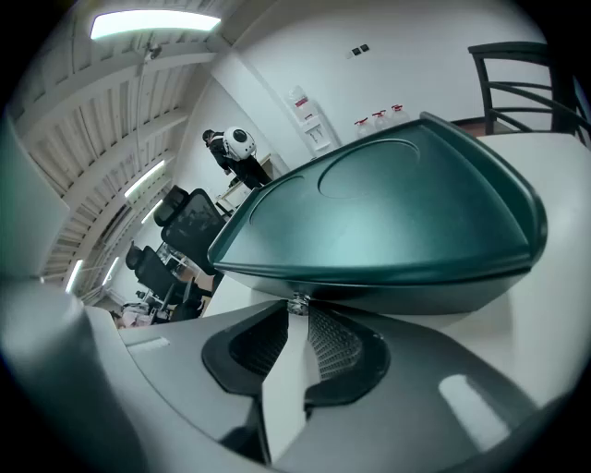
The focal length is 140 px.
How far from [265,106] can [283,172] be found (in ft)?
4.241

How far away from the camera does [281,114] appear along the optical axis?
1.666 m

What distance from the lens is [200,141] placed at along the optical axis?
2.637 m

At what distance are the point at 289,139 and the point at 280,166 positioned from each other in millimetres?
733

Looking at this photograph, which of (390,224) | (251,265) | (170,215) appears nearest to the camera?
(390,224)

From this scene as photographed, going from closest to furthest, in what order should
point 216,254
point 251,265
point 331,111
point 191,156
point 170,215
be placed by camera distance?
point 251,265 → point 216,254 → point 170,215 → point 331,111 → point 191,156

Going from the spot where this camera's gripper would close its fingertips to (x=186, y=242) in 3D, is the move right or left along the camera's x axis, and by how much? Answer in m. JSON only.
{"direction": "left", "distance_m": 0.825}

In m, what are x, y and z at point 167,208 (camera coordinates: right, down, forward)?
(-0.949, -0.193, 0.803)

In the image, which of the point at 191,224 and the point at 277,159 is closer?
the point at 191,224

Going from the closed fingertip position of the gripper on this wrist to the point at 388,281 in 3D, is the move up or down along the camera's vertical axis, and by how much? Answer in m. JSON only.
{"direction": "up", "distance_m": 0.035}

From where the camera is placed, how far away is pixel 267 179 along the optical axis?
6.498 ft

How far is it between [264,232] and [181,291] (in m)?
1.259

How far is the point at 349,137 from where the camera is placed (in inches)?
71.37

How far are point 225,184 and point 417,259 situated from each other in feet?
13.936

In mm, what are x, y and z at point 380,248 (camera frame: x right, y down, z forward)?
(34, 6, 51)

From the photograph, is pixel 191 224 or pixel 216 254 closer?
pixel 216 254

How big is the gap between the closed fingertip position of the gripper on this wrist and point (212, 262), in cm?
9.0

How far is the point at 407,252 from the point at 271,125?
2532mm

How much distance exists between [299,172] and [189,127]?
4.206m

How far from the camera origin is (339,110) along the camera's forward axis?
1545mm

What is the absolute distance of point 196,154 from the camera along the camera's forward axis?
2.970 metres

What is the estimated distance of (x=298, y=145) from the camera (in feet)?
6.593

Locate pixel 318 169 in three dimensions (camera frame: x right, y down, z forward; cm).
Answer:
(2.1, -6.2, 12.5)

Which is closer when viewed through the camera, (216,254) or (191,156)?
(216,254)

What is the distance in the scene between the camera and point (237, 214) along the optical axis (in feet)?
0.539

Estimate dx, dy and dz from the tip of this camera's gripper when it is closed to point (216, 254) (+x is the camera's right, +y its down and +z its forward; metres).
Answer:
(-0.082, -0.031, 0.035)

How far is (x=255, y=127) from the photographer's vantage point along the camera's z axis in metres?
2.148
